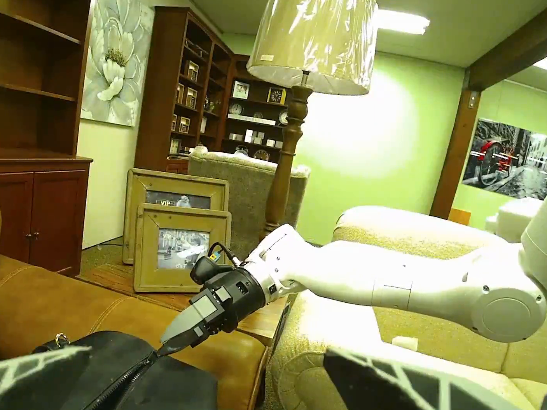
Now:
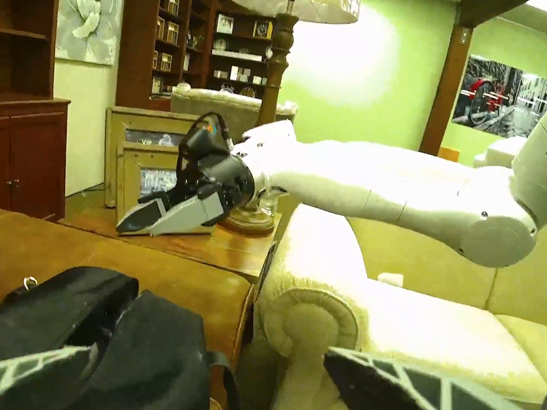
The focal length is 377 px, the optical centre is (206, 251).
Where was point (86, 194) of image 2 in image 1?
[102, 247]
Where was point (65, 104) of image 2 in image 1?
[88, 163]
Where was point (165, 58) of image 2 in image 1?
[183, 121]
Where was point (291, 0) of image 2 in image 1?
[306, 74]
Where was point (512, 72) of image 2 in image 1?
[521, 133]
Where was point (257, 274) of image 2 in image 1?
[270, 335]
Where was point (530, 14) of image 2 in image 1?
[538, 75]
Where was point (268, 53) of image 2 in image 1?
[282, 118]
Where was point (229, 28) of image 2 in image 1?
[244, 94]
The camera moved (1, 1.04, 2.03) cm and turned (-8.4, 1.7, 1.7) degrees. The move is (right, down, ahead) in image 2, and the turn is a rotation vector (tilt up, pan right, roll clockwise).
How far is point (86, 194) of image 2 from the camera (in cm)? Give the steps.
Same point in image 1: (102, 247)
Lens distortion: small
Without the rotation = (102, 247) rotated by (8.4, -1.7, -1.7) degrees = (88, 194)
Disparity in x = 88 - 86 = 2 px, too small to triangulate
Estimated depth ≈ 332.4 cm
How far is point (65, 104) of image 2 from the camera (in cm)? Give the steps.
Same point in image 1: (88, 163)
Lens distortion: small
Without the rotation = (88, 163) rotated by (8.4, -1.7, -1.7) degrees = (66, 105)
Disparity in x = 66 - 65 = 1 px, too small to triangulate
Estimated depth ≈ 208.5 cm
